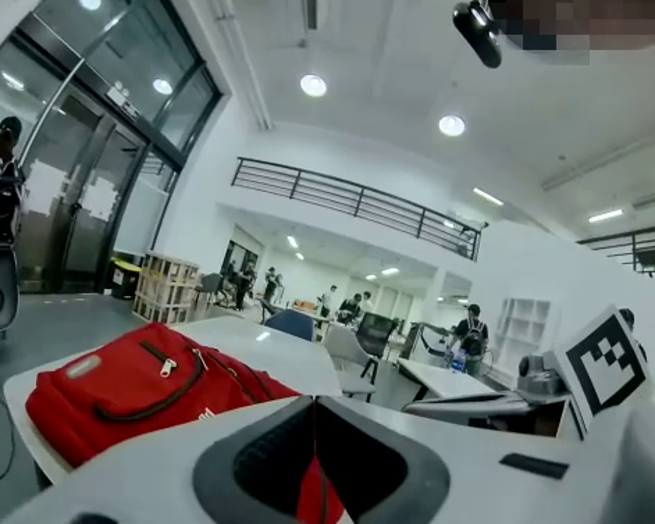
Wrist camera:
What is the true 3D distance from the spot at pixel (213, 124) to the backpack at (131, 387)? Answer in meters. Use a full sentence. Going straight from the spot at pixel (213, 124) to the backpack at (131, 387) covers 4.570m.
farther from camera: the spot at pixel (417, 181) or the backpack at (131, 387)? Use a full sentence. Between the backpack at (131, 387) and the spot at pixel (417, 181), the one that lies farther from the camera is the spot at pixel (417, 181).
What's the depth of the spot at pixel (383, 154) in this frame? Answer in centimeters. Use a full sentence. From the viewpoint of this photo, the spot at pixel (383, 154) is 462.1cm away.
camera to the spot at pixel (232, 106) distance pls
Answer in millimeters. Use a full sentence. The spot at pixel (232, 106) has a depth from the camera of 3567mm.
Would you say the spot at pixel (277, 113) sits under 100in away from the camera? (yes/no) no
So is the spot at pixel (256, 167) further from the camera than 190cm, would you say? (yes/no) yes
